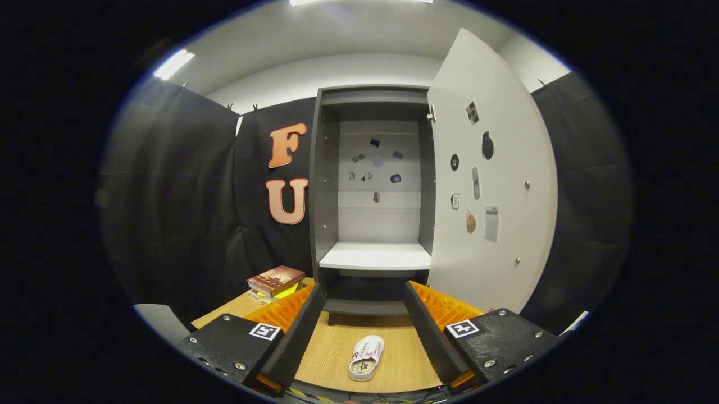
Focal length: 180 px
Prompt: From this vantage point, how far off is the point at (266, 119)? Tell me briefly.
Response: Close to 0.660 metres.

